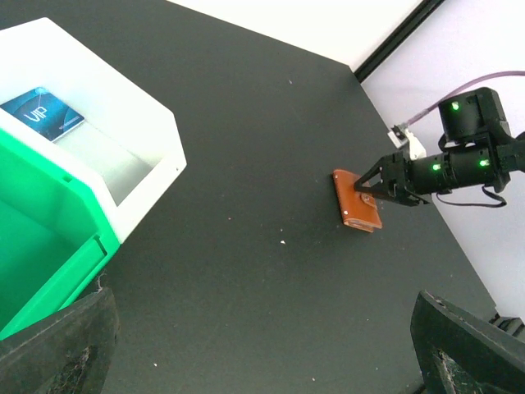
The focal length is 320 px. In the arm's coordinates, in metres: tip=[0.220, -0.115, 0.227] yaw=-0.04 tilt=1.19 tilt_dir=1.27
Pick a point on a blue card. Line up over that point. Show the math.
Blue card: at (37, 108)
Where the gripper would land: (109, 391)
Offset right in the picture ≈ -0.138 m
Offset up in the picture ≈ 0.227 m
Picture right, in the arm's axes = (cos(yaw), sin(yaw)) = (cos(-0.04), sin(-0.04)) = (0.999, -0.040)
Picture up, in the arm's axes = (-sin(yaw), cos(yaw)) = (0.040, 0.999)
Move = offset right × picture right + offset up × picture up = -0.138 × (0.999, -0.040) + 0.227 × (0.040, 0.999) = (-0.129, 0.232) m
Target = tip + move = (0.220, -0.115) + (-0.129, 0.232) = (0.091, 0.117) m
Distance to move = √((-0.129)² + 0.232²) = 0.265 m
Lined up already (within 0.02 m)? 0.265 ≥ 0.02, so no
